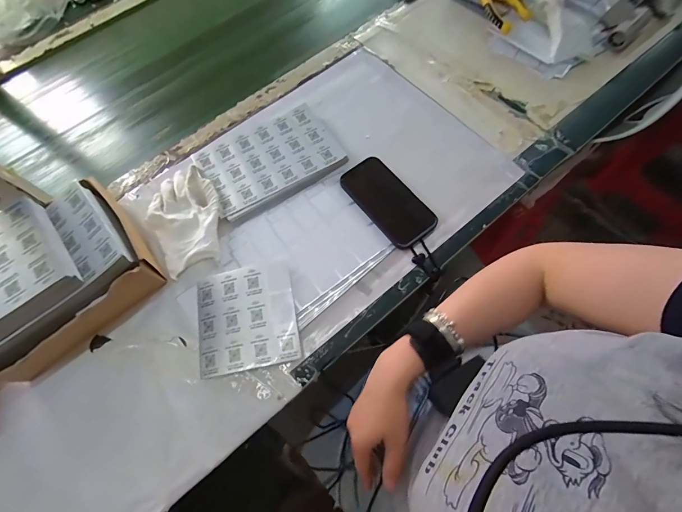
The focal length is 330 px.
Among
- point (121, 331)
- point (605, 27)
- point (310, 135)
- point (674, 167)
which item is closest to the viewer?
point (121, 331)

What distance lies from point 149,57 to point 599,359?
137.0 cm

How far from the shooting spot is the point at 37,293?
1.170 feet

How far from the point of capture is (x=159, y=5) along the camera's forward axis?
976 mm

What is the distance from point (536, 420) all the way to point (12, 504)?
1.812ft

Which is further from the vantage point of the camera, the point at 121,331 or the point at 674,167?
the point at 674,167

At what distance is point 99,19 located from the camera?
712mm

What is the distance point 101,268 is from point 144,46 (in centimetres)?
100.3

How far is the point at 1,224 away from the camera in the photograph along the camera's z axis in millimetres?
389

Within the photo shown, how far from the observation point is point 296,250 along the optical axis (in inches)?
18.32

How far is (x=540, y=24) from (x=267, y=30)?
0.76 metres

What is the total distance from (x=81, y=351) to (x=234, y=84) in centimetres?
104.6

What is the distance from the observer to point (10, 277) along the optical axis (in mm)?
366

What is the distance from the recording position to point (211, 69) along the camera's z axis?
3.744ft

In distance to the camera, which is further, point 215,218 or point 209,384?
point 215,218

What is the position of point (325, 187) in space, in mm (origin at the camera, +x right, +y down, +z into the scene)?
(-23, -104, 504)

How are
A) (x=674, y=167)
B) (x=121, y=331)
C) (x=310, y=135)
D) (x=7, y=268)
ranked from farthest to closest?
(x=674, y=167) > (x=310, y=135) > (x=121, y=331) > (x=7, y=268)

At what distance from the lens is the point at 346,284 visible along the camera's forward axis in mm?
453

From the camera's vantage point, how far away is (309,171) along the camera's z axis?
511 mm

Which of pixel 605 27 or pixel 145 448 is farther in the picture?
pixel 605 27

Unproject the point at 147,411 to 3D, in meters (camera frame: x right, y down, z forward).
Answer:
(-0.238, 0.190, 0.408)

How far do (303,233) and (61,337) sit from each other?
320 millimetres

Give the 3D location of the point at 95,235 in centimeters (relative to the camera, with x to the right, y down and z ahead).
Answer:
(-29.9, -2.5, 40.6)
